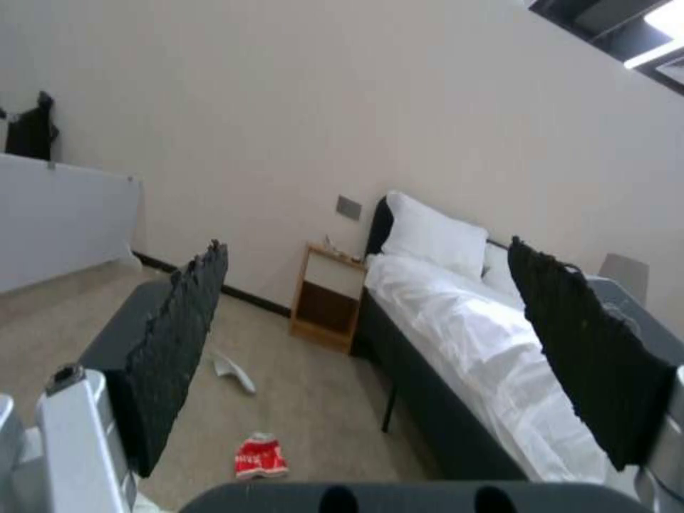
Question: Which is further into the scene, point [373, 189] or point [376, 370]?
Answer: Between point [373, 189] and point [376, 370], the object deeper in the scene is point [373, 189].

Question: Taking depth into account, what's the distance between point [373, 189] and point [432, 471] in meters? Roughly is fine.
Answer: Between point [373, 189] and point [432, 471], the distance is 1.5 m.

Question: What distance separates point [263, 223] from the camera in meters? Roughly is fine.
Answer: Seen from the camera, point [263, 223] lies at a depth of 2.4 m.

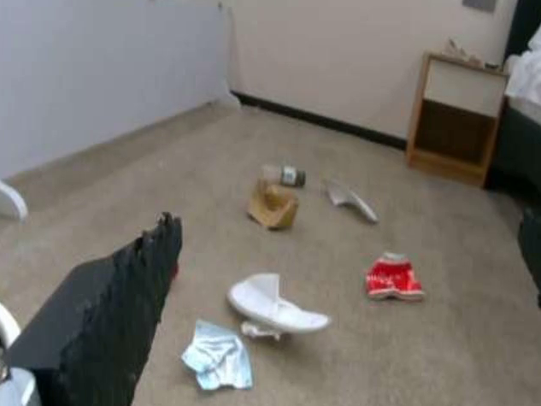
Question: Which is further into the scene, point [87, 83] or point [225, 385]?
Answer: Between point [87, 83] and point [225, 385], the object deeper in the scene is point [87, 83].

Question: Taking depth into account, what's the distance between point [214, 185] and point [225, 385] in meters? Roughly is fine.
Answer: Between point [214, 185] and point [225, 385], the distance is 0.8 m.

Question: What distance separates point [459, 299] from the camera in meters? Roughly is fine.
Answer: Seen from the camera, point [459, 299] lies at a depth of 1.1 m.

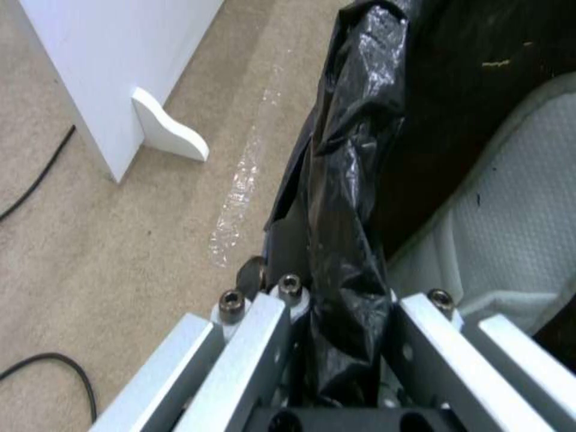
Question: Which is further into the scene, point [248, 39] or point [118, 291]?
Answer: Between point [248, 39] and point [118, 291], the object deeper in the scene is point [248, 39].

Question: Taking depth into account, what's the distance between point [246, 158] and point [248, 39] in meters? Roughly is fine.
Answer: Between point [246, 158] and point [248, 39], the distance is 0.3 m.

Question: What distance separates point [246, 158] from the camera in meters? Roughly is fine.
Answer: Seen from the camera, point [246, 158] lies at a depth of 0.6 m.

